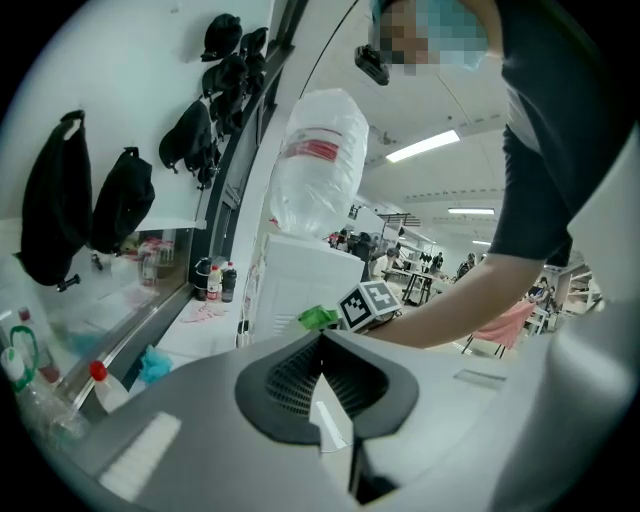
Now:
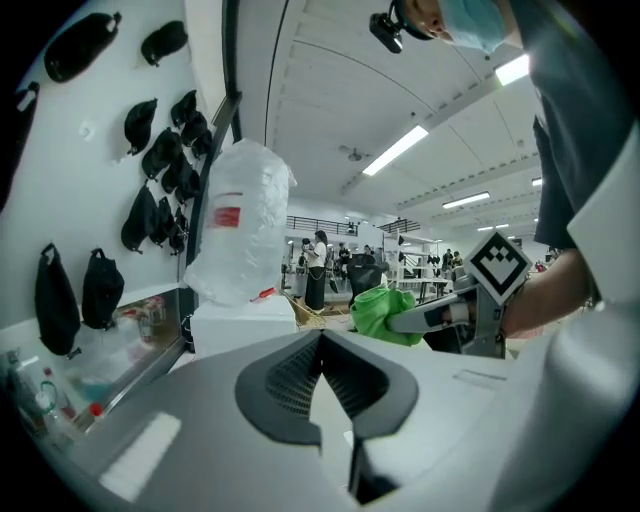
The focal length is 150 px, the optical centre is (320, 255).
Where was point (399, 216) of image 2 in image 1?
[402, 209]
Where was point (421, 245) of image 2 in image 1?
[417, 241]
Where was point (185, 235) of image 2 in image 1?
[216, 171]
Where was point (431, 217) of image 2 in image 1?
[433, 218]
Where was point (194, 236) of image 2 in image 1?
[223, 176]
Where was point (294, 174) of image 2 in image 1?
hidden
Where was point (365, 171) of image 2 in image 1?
[388, 156]
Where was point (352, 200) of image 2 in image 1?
[364, 181]
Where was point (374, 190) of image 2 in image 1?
[390, 177]
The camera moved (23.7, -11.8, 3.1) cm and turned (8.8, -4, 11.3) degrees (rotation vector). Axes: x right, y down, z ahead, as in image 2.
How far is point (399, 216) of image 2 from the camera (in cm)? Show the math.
Match in image 1: (402, 209)
Lens distortion: too large to triangulate
Depth by eye ≈ 477.3 cm
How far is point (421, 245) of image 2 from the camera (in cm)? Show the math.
Match in image 1: (417, 241)
Lens distortion: too large to triangulate
Depth by eye ≈ 414.7 cm
